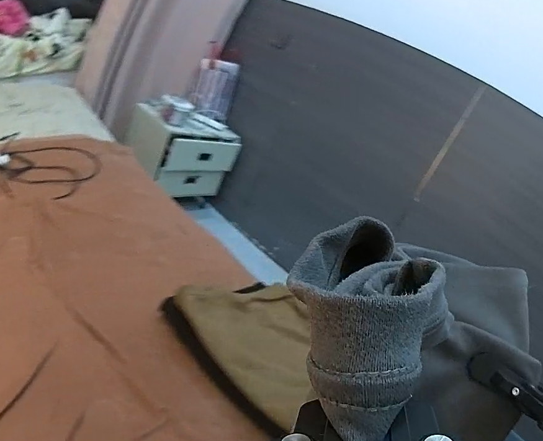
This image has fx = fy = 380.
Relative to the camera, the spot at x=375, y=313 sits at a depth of 0.07 metres.
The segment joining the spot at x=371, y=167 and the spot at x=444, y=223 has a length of 0.35 metres.
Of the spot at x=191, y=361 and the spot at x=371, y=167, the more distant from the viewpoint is the spot at x=371, y=167.
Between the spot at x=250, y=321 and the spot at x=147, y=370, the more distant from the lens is the spot at x=250, y=321.
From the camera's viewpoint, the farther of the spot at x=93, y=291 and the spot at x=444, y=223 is the spot at x=444, y=223.
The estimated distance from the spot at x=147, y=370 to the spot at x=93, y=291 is 0.18 metres.
